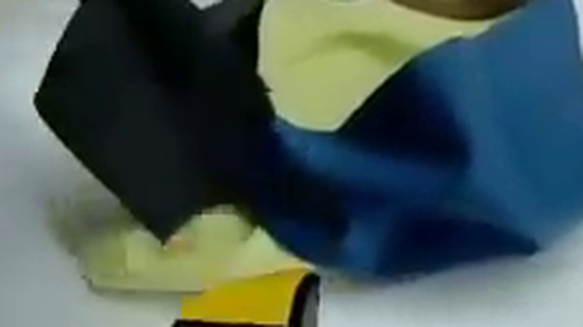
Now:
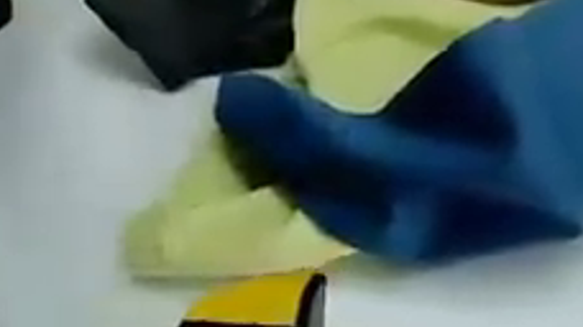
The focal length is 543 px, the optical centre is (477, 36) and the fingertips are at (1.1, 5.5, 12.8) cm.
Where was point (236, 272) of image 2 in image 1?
[198, 286]
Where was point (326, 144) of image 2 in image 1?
[284, 160]
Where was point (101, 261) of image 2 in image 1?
[70, 274]
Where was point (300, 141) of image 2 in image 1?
[260, 157]
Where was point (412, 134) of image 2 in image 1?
[370, 151]
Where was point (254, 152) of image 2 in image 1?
[215, 167]
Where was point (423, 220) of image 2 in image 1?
[380, 237]
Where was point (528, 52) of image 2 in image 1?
[485, 69]
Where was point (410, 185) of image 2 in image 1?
[367, 202]
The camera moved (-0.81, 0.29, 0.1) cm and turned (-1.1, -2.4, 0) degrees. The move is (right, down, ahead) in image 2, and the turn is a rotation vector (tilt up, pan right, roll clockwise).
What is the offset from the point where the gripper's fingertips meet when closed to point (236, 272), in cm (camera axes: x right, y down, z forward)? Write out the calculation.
In image 1: (198, 286)
Lens distortion: too large to triangulate
Depth: about 19.1 cm
Right of the camera: about -9.8 cm
Down from the camera: about 9.6 cm
Offset = (right, down, depth) - fingertips = (-9.8, 9.6, 19.1) - (1.1, 5.5, 12.8) = (-10.9, 4.1, 6.3) cm
If I closed now, would that point be between the fingertips? no
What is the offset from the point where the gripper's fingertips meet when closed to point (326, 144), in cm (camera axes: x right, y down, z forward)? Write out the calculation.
In image 1: (284, 160)
Lens distortion: too large to triangulate
Depth: about 20.2 cm
Right of the camera: about -5.9 cm
Down from the camera: about 4.2 cm
Offset = (right, down, depth) - fingertips = (-5.9, 4.2, 20.2) - (1.1, 5.5, 12.8) = (-7.0, -1.3, 7.4) cm
If I closed now, would that point be between the fingertips? no
